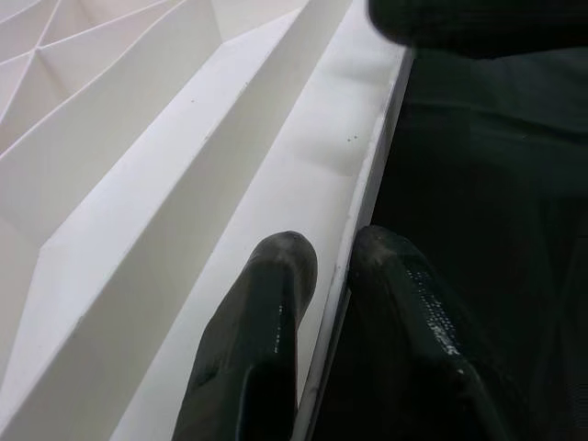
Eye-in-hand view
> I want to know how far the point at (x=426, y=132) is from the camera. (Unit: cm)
16.4 centimetres
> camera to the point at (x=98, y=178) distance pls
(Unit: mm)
170 millimetres
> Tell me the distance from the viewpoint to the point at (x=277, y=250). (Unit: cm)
8.0 centimetres
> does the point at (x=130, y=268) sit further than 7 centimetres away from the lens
yes
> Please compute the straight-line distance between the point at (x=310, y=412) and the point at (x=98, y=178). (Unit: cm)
14.6 centimetres
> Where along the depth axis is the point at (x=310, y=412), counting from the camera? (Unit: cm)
7.3 centimetres
